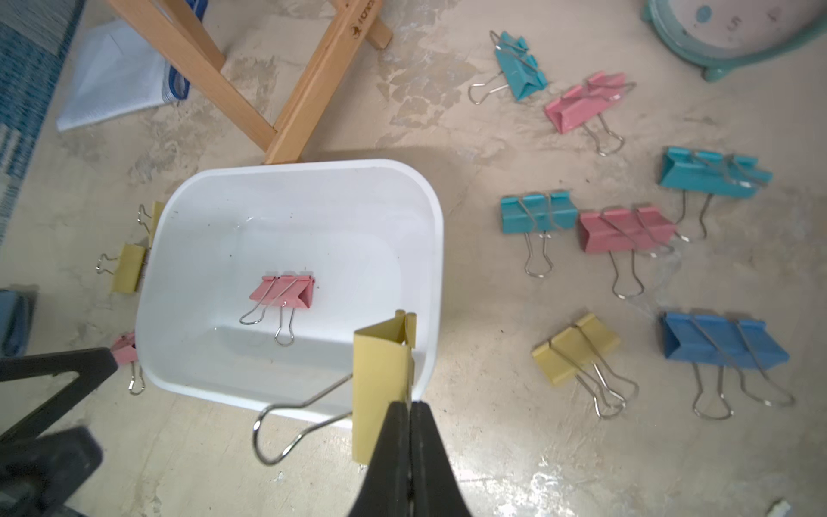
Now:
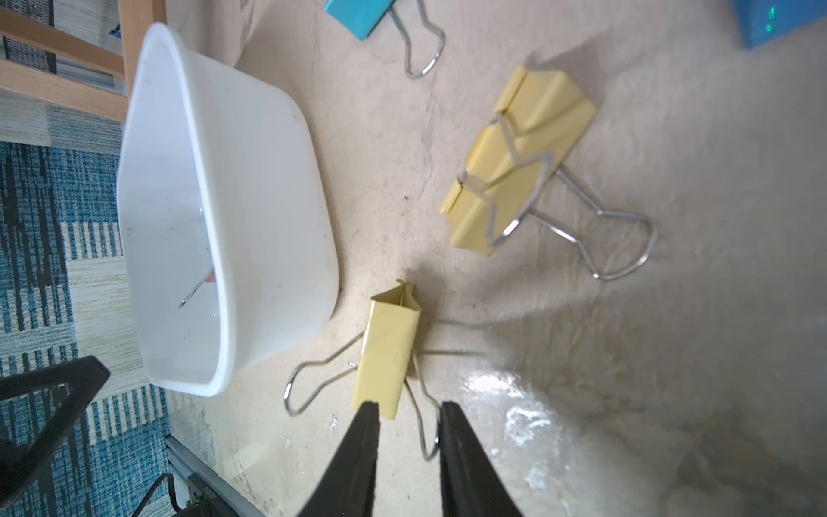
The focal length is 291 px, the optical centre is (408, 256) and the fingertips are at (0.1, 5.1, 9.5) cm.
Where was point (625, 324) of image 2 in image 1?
[605, 440]
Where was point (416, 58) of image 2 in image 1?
[532, 265]
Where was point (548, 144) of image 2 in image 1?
[596, 349]
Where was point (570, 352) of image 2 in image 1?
[577, 448]
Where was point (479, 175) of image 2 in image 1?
[557, 346]
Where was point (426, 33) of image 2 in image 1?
[542, 258]
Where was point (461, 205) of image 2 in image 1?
[544, 356]
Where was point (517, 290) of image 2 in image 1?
[557, 409]
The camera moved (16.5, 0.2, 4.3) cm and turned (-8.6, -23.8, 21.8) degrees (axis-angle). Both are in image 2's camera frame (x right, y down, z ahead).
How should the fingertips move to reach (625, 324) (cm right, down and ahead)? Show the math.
Match in image 1: (605, 440)
Lens distortion: small
Corrected for the turn = (605, 440) rotated by (8.6, 23.8, -21.8) degrees = (928, 317)
Shift in x = 928 − 625 = 303 px
Pixels from centre = 928 − 408 = 520 px
Depth = (focal length × move right − pixels from centre × move ahead) ÷ shift = (291 × 16.5 − 520 × 4.3) ÷ 303 = (4801.5 − 2236) ÷ 303 = 2565.5 ÷ 303 = 8.5 cm
Right of the camera = (x − centre x) × depth ÷ focal length = (625 − 408) × 8.5 ÷ 291 = 6.3 cm
Down from the camera = (y − centre y) × depth ÷ focal length = (324 − 256) × 8.5 ÷ 291 = 2.0 cm
From the fingertips = (right, down, depth) − fingertips = (6.3, 2.0, 8.5) − (0.1, 5.1, 9.5) = (6.2, -3.1, -1.0) cm
Is that point where the fingertips would close? no
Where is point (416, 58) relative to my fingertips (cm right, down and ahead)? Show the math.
Match in image 1: (532, 265)
Lens distortion: small
Corrected for the turn = (532, 265) rotated by (8.6, 23.8, -21.8) degrees = (702, 124)
Shift in x = 702 − 416 = 286 px
Pixels from centre = 702 − 408 = 294 px
Depth = (focal length × move right − pixels from centre × move ahead) ÷ shift = (291 × 16.5 − 294 × 4.3) ÷ 286 = (4801.5 − 1264.2) ÷ 286 = 3537.3 ÷ 286 = 12.4 cm
Right of the camera ≈ 0.3 cm
Down from the camera ≈ -7.9 cm
From the fingertips = (right, down, depth) − fingertips = (0.3, -7.9, 12.4) − (0.1, 5.1, 9.5) = (0.2, -13.0, 2.9) cm
Is that point where the fingertips would close? no
